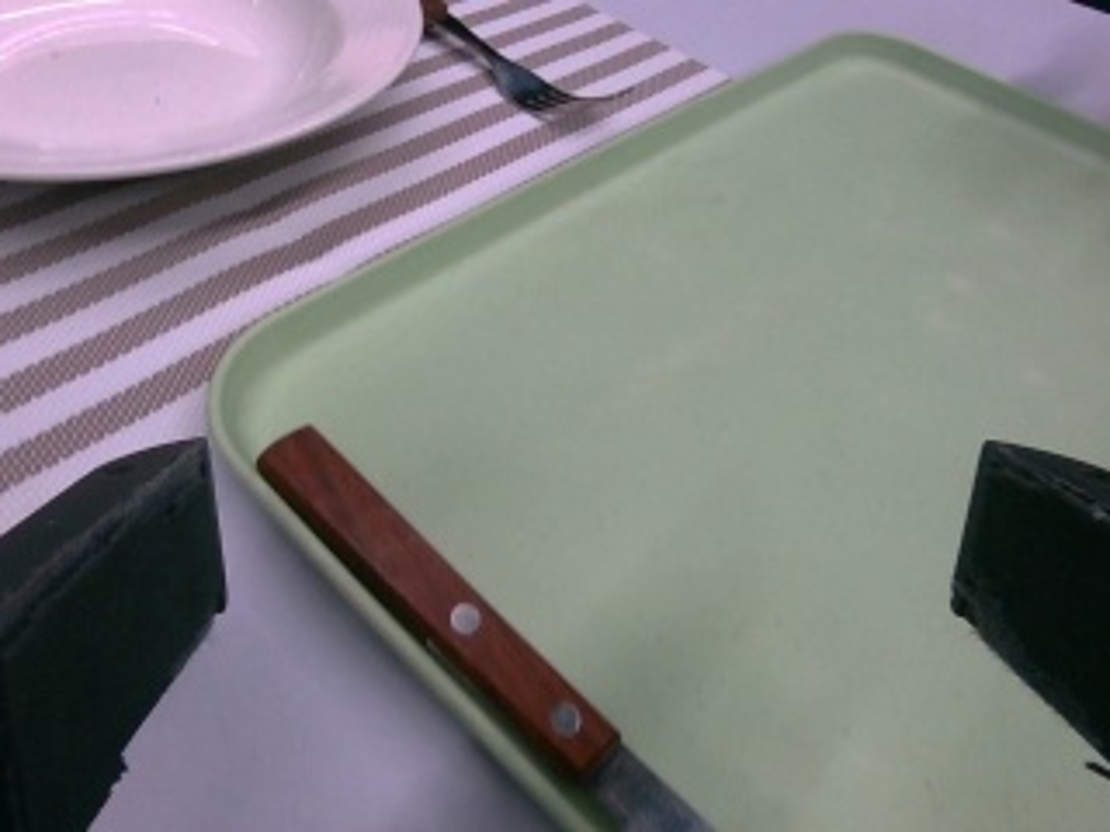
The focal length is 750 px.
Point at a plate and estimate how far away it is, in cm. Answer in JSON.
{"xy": [46, 91], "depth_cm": 26.0}
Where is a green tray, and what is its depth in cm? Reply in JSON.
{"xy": [671, 383], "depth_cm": 21.1}
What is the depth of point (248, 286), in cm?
22.0
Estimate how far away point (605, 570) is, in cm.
17.1
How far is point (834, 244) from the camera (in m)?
0.265
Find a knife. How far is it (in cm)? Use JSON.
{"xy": [369, 535], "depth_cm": 15.8}
